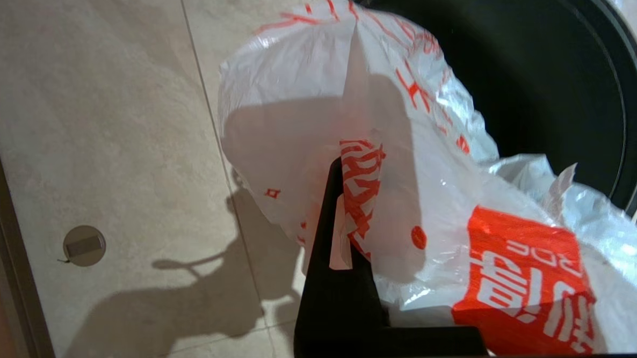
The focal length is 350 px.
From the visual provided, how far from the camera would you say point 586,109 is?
0.869 feet

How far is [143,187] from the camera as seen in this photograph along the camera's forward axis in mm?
505

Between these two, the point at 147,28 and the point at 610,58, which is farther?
the point at 147,28

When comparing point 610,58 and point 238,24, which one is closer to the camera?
point 610,58

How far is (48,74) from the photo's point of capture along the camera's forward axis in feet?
1.646

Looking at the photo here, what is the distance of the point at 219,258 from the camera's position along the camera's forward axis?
19.99 inches

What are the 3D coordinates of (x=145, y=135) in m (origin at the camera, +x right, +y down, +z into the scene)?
(-0.247, -0.062, 0.504)

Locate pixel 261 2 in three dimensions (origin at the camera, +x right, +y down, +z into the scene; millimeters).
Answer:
(-83, -253, 504)

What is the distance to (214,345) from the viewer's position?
0.510 metres

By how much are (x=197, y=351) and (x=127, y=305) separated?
122 mm

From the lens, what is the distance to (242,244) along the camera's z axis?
50.8cm

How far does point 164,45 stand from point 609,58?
512 mm

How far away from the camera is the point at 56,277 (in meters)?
0.505

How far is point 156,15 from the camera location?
1.651 feet

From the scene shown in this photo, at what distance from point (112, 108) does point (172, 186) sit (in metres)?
0.140

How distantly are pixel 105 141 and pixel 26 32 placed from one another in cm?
18.7

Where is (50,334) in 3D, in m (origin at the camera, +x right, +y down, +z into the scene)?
(-0.384, 0.223, 0.507)

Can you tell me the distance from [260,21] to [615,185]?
0.458m

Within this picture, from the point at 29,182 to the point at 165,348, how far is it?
30.5cm

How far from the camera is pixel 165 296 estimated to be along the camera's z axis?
0.508 m
